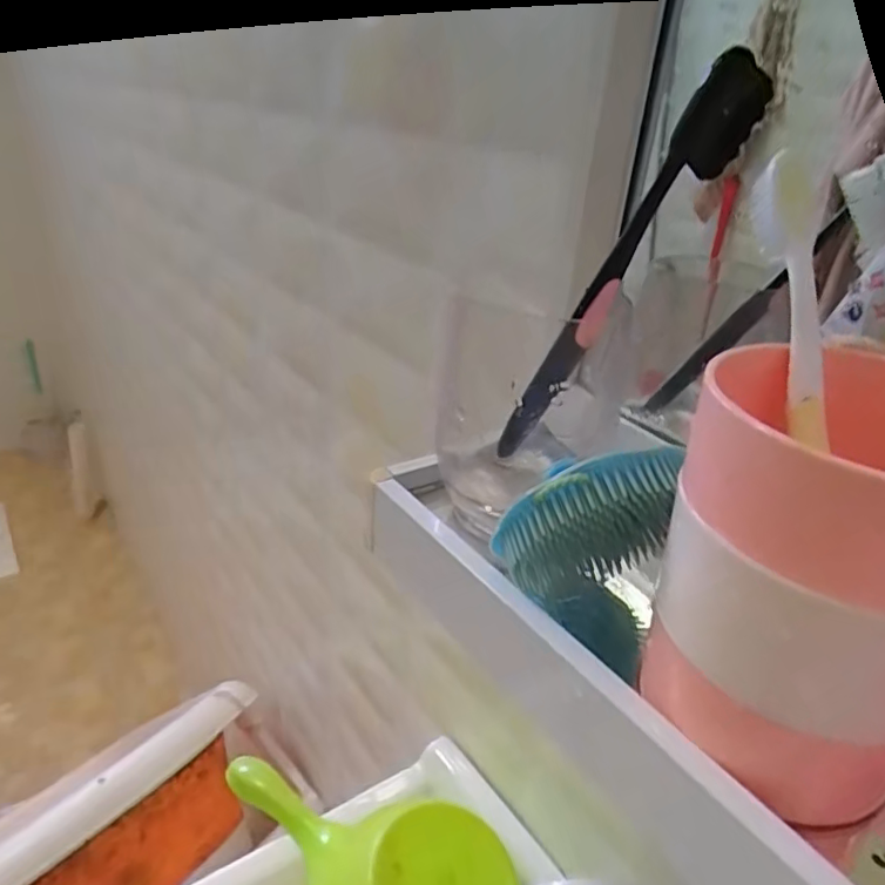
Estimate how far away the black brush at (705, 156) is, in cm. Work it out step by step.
Opposite edges: (755, 57), (499, 458)
Real size across the view ≈ 16.1 cm
Size in pixels = √((755 − 499)² + (458 − 57)²) = 476 px
Focal length ≈ 670 px
Distance = focal length × real size ÷ size in pixels = 670 × 16.1 ÷ 476 = 22.7 cm
